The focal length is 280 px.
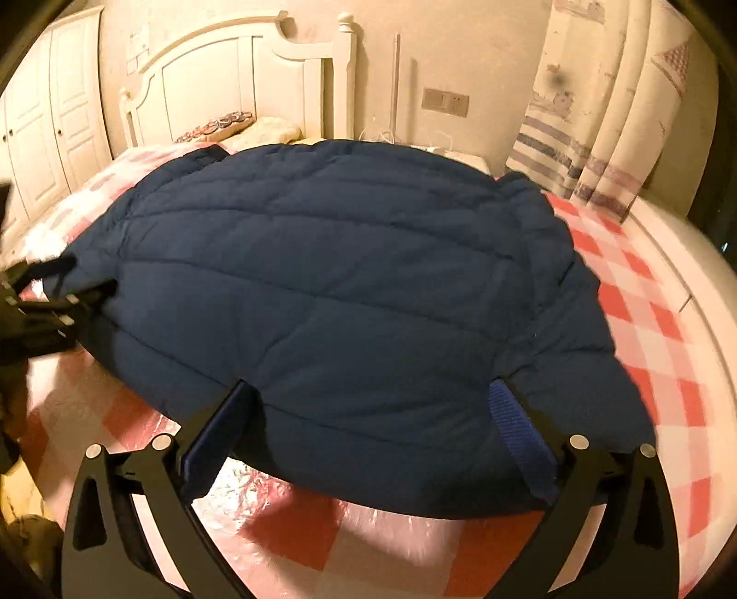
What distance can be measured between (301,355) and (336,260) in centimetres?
5.7

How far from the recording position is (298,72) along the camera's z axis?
83.0 cm

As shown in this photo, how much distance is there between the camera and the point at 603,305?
0.697ft

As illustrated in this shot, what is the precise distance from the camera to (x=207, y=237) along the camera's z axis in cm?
16.6

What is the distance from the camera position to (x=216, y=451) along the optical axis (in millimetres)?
73

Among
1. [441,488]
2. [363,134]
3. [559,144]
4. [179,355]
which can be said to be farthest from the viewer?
[363,134]

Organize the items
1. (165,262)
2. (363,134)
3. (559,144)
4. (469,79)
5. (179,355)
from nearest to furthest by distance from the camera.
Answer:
(179,355) → (165,262) → (559,144) → (469,79) → (363,134)

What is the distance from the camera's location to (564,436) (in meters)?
0.064

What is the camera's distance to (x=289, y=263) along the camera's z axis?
0.148 meters

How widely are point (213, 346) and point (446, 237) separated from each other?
146mm

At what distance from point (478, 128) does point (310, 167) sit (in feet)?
3.236

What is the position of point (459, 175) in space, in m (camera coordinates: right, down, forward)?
(0.086, -0.125, 0.250)

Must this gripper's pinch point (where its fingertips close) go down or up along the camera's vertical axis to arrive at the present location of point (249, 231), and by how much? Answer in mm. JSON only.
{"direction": "up", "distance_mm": 82}

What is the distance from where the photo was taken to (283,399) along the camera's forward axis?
107 mm

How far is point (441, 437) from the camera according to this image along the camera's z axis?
10.0 cm

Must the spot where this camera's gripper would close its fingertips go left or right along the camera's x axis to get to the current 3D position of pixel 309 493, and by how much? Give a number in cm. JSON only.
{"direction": "left", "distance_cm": 3.1}

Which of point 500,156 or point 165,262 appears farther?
point 500,156

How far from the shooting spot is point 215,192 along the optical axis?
0.687ft

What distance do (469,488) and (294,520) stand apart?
0.084 meters

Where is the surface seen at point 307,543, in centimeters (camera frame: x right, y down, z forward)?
(-3.0, 11.4, 9.7)

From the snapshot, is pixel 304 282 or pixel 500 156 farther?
pixel 500 156

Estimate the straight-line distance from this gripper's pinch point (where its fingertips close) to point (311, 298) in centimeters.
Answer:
5.0

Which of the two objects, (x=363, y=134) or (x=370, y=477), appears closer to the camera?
(x=370, y=477)

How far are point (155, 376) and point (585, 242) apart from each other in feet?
1.482

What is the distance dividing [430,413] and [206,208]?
0.703ft

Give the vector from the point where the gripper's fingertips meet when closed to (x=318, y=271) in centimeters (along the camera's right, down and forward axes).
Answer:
(-2.8, -5.3, 1.7)

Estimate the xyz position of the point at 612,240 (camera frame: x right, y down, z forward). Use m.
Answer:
(0.372, -0.098, 0.313)
